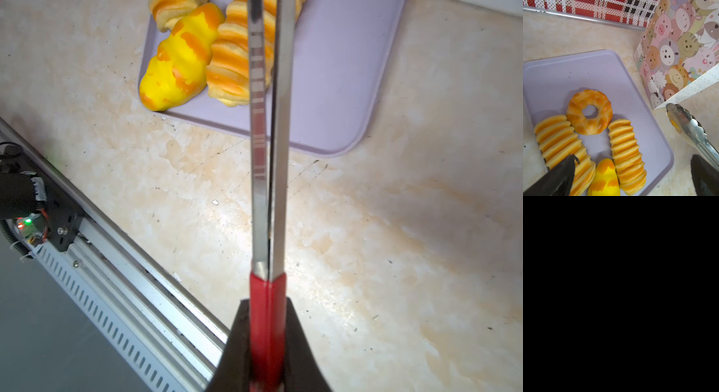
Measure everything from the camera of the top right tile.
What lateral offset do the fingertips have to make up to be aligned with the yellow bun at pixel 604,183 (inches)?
left by 2.1 inches
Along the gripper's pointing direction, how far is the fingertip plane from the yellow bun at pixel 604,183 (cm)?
7.1 centimeters
